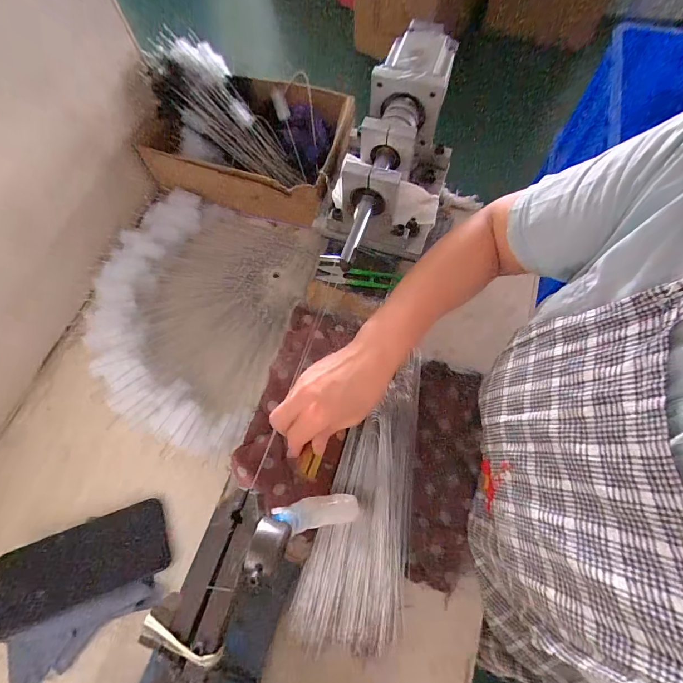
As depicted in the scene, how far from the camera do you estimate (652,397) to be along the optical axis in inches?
7.41

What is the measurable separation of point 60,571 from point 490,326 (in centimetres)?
56.4

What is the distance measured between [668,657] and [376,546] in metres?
0.253

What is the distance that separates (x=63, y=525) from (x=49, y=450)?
3.53 inches

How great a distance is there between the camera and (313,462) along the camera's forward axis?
35.4cm

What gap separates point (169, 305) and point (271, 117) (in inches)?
13.06

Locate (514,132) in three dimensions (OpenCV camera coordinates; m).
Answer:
(0.234, -0.282, 0.494)

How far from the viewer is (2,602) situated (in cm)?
35.8

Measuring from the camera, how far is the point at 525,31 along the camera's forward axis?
0.385 metres

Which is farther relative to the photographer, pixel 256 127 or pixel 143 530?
pixel 256 127

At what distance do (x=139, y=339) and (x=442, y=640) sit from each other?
47.9cm

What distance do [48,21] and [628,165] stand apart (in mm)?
570

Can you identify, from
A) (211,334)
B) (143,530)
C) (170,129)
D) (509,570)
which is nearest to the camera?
(509,570)

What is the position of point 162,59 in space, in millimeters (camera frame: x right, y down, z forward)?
(-254, -400, 514)

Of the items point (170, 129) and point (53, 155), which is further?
point (170, 129)

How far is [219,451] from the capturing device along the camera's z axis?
0.420 meters

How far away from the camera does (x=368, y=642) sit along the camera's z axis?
0.362 meters

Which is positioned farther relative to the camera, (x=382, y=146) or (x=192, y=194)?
(x=192, y=194)

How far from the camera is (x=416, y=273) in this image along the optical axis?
1.181 ft

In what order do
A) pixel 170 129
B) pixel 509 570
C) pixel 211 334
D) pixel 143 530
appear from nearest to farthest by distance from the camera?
pixel 509 570 → pixel 143 530 → pixel 211 334 → pixel 170 129

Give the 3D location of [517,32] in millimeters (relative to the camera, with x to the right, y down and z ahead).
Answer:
(185, -325, 384)

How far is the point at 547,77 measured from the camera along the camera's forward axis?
442 mm

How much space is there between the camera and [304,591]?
0.372 metres
